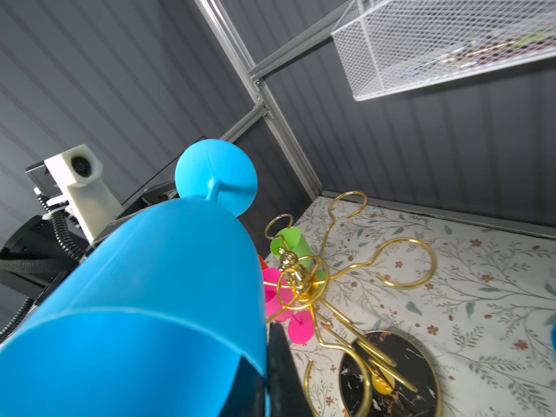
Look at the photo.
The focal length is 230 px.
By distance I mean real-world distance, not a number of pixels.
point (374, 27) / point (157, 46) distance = 568 mm
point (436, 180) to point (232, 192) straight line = 553 mm
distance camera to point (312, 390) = 464 mm
